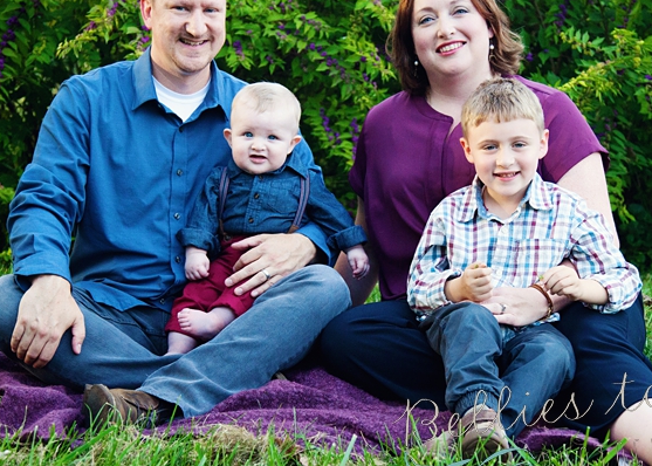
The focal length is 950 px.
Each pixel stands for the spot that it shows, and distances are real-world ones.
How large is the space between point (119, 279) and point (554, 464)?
162 centimetres

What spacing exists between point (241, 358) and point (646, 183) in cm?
349

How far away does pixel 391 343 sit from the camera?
3035 millimetres

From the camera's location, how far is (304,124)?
204 inches

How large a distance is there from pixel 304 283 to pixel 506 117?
861 millimetres

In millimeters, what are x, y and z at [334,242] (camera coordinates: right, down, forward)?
(31, 36, 3499)

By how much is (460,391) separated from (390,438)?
0.23 metres

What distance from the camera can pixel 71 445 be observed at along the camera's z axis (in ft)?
8.07

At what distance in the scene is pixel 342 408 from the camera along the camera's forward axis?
2.89 meters

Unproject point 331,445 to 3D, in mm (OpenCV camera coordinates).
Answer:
(16, 545, 2454)

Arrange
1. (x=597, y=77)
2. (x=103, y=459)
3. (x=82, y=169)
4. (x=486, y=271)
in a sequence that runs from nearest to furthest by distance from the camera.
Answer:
1. (x=103, y=459)
2. (x=486, y=271)
3. (x=82, y=169)
4. (x=597, y=77)

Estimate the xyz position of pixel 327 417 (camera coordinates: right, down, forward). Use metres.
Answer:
(0.00, 0.52, 2.69)

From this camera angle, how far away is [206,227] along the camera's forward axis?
3.32m

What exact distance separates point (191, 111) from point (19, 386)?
46.5 inches

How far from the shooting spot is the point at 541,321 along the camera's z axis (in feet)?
9.53

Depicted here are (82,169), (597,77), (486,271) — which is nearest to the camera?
(486,271)

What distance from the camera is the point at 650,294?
14.7 feet

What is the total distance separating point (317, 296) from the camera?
3170 millimetres

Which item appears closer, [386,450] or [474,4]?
[386,450]

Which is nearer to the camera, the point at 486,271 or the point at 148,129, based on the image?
the point at 486,271

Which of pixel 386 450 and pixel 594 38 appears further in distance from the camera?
pixel 594 38

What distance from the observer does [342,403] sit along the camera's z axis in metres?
2.92

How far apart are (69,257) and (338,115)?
6.88 ft
